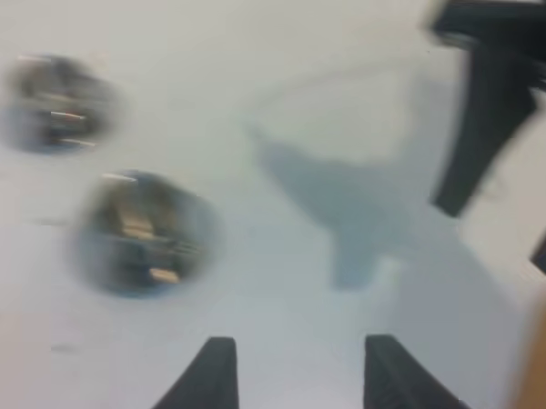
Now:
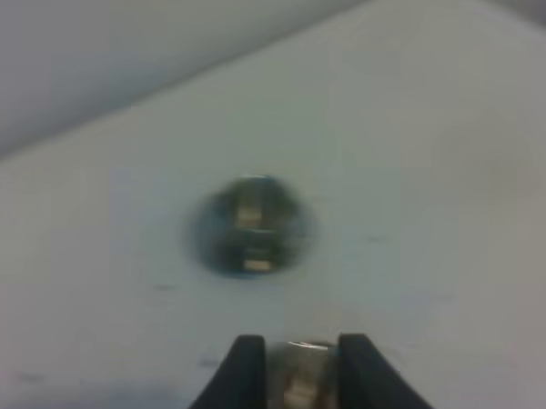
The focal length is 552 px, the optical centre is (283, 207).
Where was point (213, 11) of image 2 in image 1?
out of view
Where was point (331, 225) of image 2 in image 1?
[134, 90]
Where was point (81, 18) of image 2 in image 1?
out of view
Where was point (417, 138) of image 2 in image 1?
[208, 12]
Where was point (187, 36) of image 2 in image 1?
out of view
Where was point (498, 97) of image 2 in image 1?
out of view
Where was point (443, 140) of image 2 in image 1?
[232, 10]
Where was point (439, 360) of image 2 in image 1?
[242, 171]
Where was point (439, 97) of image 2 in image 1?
out of view
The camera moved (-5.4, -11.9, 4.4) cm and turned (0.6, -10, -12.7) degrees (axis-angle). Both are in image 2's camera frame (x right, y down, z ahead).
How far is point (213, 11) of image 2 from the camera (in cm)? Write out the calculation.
Same point in image 1: out of view, so can't triangulate
Depth ≈ 51.7 cm
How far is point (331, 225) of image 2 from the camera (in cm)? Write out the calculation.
Same point in image 1: (134, 90)
Lens distortion: small
With the camera's turn undone = (134, 90) rotated by (-0.6, 10, 12.7) degrees = (261, 80)
Disparity in y = 80 - 225 = -145 px
Pixels from centre = 80 - 207 = -127 px
Depth = (focal length · move down - pixels from centre · move ahead) / disparity = (552 · (-11.9) - (-127) · 4.4) / (-145) = (-6568.8 - (-558.8)) / (-145) = -6010 / (-145) = 41.4 cm
